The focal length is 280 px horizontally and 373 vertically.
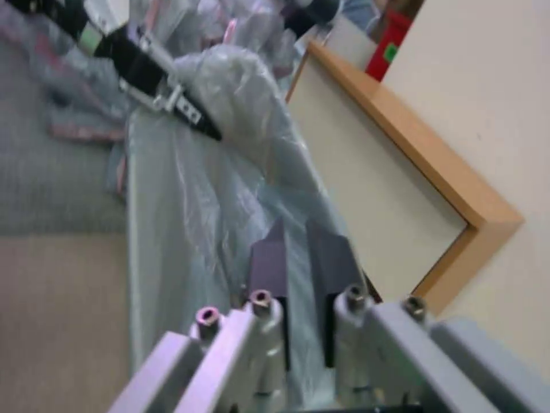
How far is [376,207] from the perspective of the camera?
464 mm

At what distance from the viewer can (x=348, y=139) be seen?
1.642ft

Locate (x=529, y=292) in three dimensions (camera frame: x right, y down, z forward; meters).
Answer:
(0.530, 0.132, 0.579)

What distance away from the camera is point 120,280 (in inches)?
22.38

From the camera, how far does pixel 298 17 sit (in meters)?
1.48

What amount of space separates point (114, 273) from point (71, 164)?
0.853ft

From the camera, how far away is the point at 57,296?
19.38 inches

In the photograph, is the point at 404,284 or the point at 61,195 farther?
the point at 61,195

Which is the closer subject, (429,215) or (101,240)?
(429,215)

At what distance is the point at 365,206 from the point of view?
0.48 meters

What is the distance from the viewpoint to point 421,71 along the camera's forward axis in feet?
2.41

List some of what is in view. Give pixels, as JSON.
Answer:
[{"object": "film", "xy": [189, 189]}]

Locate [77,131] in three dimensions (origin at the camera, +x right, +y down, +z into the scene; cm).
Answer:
(-48.8, -14.2, 67.9)

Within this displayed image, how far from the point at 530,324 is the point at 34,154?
1122mm

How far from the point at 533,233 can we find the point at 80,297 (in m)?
0.90

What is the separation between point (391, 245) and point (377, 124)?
148 mm

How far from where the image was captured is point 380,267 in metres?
0.46

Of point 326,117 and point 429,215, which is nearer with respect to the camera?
point 429,215
